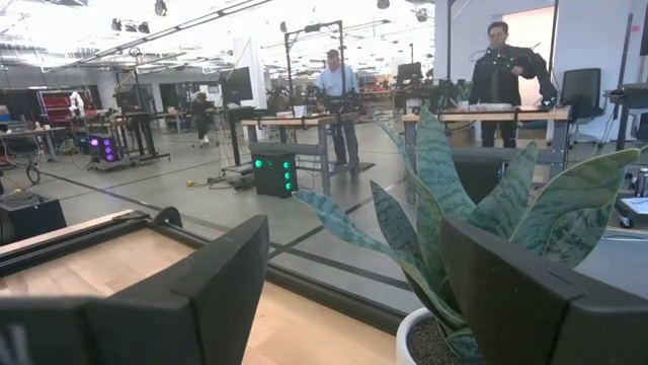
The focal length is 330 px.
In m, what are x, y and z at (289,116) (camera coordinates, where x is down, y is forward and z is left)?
(-0.703, 3.570, 0.370)

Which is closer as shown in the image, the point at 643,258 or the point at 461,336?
the point at 461,336

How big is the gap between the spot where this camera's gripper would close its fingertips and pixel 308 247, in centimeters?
234.9

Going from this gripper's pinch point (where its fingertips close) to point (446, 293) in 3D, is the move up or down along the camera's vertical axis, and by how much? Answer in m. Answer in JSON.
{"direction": "down", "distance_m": 0.057}

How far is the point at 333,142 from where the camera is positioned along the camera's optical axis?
3779mm

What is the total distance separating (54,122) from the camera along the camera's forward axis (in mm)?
4462

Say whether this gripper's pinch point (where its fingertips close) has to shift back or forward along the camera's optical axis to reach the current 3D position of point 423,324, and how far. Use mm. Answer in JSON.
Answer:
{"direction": "forward", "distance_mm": 147}

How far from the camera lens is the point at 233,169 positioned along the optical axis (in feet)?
12.97

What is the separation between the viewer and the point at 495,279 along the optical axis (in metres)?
0.08

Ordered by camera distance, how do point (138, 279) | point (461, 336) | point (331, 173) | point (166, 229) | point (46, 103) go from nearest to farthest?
point (461, 336), point (138, 279), point (166, 229), point (331, 173), point (46, 103)

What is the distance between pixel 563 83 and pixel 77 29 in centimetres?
630.3

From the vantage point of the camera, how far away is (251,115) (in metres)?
3.79

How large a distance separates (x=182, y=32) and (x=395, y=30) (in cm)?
308.2

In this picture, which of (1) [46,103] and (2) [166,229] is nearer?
(2) [166,229]

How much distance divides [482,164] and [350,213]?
114.5 cm

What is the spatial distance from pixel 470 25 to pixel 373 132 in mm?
2024

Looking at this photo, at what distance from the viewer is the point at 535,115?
239.6 cm

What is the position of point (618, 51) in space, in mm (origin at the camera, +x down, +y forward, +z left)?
(-1470, 3679, -3363)

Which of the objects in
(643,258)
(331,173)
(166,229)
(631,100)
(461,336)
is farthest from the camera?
(331,173)

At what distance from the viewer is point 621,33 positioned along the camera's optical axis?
363.8 centimetres

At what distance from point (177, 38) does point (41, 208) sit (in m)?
3.49

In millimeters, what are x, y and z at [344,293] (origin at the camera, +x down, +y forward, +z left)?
(141, 408, -27)

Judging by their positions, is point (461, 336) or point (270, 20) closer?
point (461, 336)

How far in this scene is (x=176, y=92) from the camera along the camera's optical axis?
490.8 cm

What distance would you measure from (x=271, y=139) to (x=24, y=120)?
338.4cm

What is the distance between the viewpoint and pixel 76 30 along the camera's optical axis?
4.41m

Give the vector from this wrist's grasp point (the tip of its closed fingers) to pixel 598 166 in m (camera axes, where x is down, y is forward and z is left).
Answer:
(-0.025, 0.044, -0.121)
